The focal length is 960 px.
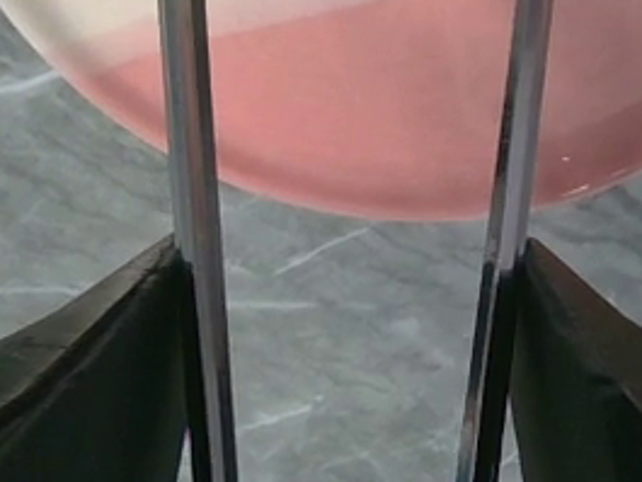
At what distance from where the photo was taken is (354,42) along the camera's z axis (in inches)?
8.54

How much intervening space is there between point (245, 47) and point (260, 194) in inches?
1.45

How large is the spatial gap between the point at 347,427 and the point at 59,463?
0.219 meters

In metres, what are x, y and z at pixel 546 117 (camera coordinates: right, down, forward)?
(0.053, -0.029, 0.220)

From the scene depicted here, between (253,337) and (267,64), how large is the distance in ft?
0.304

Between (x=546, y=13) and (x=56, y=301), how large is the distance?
6.48 inches

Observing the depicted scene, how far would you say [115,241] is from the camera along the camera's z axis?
10.64 inches

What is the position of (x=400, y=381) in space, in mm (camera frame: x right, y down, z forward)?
(24, 41, 287)

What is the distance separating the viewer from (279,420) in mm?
303

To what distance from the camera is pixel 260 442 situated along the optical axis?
310mm

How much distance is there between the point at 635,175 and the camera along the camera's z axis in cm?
23.7

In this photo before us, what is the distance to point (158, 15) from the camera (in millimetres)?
219

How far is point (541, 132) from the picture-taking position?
0.740 feet

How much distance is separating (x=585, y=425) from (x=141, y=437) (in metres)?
0.053

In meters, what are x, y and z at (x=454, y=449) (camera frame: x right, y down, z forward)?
(0.042, 0.064, 0.301)

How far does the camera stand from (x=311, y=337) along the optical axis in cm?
28.2

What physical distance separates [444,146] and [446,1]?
3.7 cm

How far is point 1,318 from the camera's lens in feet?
0.962
